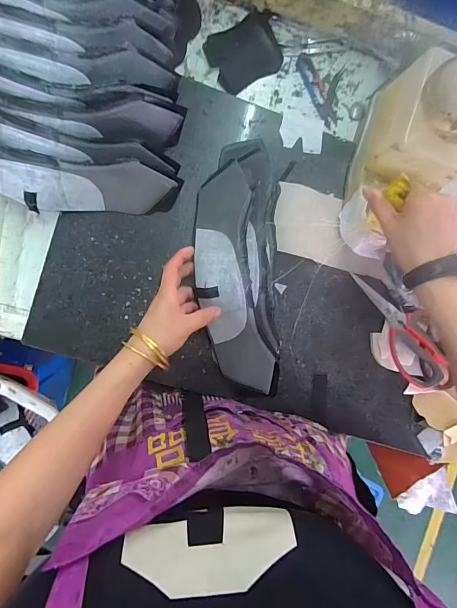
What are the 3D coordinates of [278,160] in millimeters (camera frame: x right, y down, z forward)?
(68, -194, 503)

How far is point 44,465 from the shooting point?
1.074 ft

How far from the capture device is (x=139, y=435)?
0.421m

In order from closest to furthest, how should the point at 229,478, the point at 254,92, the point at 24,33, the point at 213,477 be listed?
the point at 213,477 → the point at 229,478 → the point at 24,33 → the point at 254,92

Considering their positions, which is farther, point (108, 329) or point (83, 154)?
point (108, 329)

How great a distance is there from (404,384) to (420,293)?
0.735ft

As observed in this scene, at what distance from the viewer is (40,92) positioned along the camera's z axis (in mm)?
410

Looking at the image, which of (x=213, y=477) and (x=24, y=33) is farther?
(x=24, y=33)

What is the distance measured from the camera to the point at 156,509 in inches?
8.11

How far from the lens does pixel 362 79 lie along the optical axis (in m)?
0.535

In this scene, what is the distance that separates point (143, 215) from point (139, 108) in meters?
0.125

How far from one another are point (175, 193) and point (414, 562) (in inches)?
62.40

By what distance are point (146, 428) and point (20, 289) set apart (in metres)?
0.257

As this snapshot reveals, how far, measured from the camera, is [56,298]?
48.5 cm

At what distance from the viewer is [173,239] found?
0.500m

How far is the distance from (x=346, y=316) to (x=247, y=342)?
0.151m

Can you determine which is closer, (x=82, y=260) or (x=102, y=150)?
(x=102, y=150)

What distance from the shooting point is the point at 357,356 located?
541 mm

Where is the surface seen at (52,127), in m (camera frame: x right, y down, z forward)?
(-0.198, -0.199, 0.419)

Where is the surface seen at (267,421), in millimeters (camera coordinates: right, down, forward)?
(46, 141, 446)

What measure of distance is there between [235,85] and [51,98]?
243 millimetres

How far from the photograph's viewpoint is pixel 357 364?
542mm

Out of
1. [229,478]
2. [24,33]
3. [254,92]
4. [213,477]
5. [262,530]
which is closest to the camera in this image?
[262,530]
